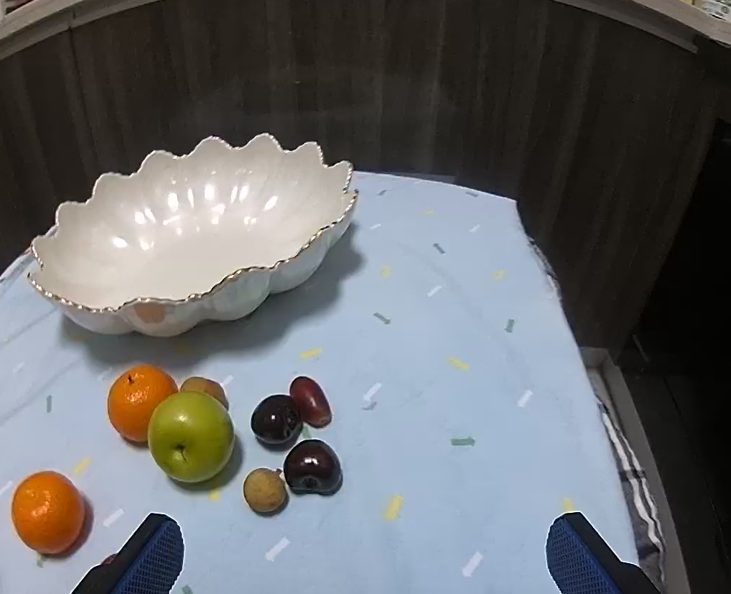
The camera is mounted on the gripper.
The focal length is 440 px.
depth reading for the spot at (x=415, y=493) (centimeters): 21.0
depth reading for the spot at (x=227, y=64) (centimeters): 55.6
depth reading for the spot at (x=239, y=310) (centimeters): 28.1
depth reading for the spot at (x=421, y=200) (centimeters): 47.1
depth reading for the spot at (x=301, y=572) (centimeters): 17.6
depth reading for the spot at (x=358, y=373) (centimeters): 27.9
the spot at (x=415, y=493) ↔ the spot at (x=358, y=373) distance (centimeters): 9.1
the spot at (x=684, y=231) depth (from camera) (centimeters): 60.5
